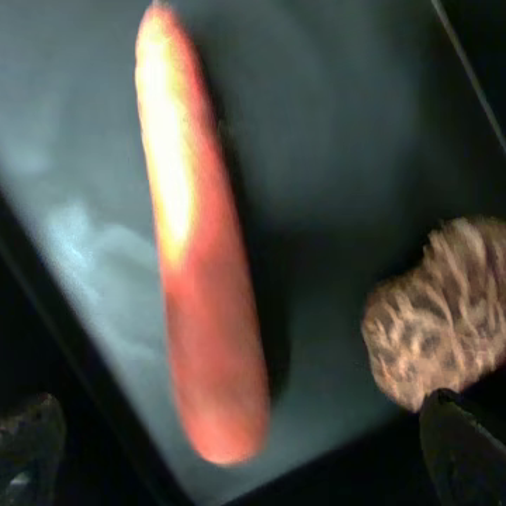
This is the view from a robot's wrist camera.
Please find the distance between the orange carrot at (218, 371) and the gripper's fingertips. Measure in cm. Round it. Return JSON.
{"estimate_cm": 5}
